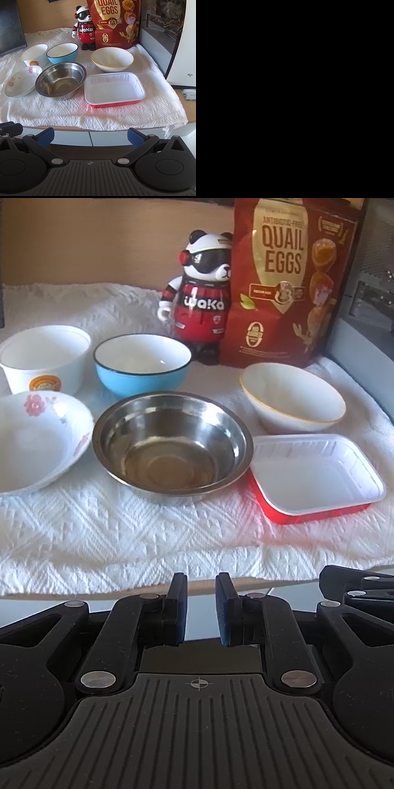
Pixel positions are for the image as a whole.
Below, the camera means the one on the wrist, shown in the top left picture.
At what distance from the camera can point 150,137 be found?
0.086 meters

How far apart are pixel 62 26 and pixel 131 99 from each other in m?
0.581

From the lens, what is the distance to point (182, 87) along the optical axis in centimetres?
34.8

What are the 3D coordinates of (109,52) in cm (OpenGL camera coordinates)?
(5.0, 18.4, -43.2)

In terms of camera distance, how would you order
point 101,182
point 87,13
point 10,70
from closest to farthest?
point 101,182 → point 87,13 → point 10,70

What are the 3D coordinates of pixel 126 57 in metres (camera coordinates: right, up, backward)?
(0.112, 0.157, -0.405)

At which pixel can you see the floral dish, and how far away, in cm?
(23,82), 41.1 cm

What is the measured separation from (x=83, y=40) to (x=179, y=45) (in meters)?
0.424

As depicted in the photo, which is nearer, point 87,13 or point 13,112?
point 13,112

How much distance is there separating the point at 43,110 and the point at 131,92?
283 millimetres

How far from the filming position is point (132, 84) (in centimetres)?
37.2

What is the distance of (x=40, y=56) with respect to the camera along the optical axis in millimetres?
420

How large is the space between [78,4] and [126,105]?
578 millimetres

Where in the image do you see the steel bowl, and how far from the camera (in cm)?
[60,80], 39.8 cm

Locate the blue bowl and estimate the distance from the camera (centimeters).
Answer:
(62, 52), 47.5 centimeters

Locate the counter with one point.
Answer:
(193, 111)

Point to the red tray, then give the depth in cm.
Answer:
(114, 89), 36.2 cm

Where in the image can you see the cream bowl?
[111, 61]

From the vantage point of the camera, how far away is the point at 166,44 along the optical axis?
0.310m

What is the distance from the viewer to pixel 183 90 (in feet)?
1.141

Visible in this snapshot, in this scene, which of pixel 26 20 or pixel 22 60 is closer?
pixel 22 60

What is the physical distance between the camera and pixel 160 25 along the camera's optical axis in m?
0.328

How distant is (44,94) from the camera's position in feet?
0.982
